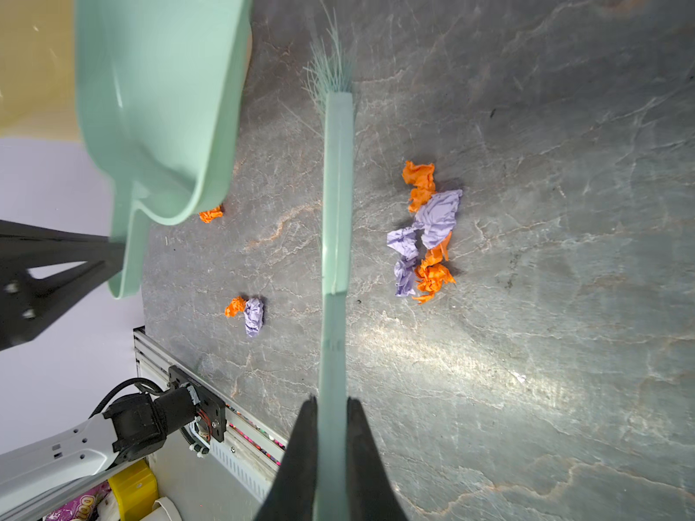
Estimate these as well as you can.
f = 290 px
In this image, the depth of the spot at pixel column 673, row 77 is roughly 16.2cm.
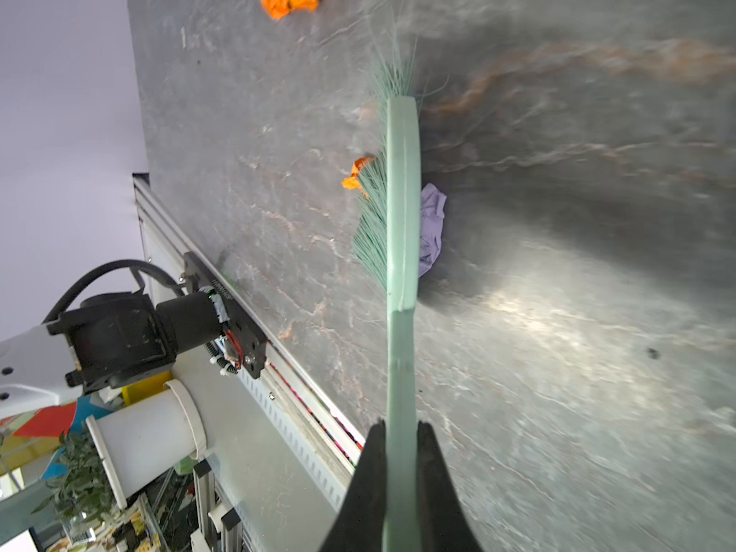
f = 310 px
In this image, the depth of the spot at pixel column 430, row 245 is roughly 17.9cm.
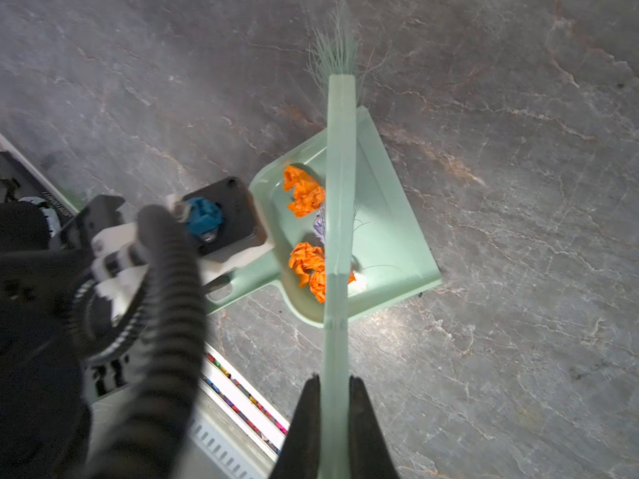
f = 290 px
In this image, the depth of the spot at pixel column 575, row 135 is roughly 18.7cm.
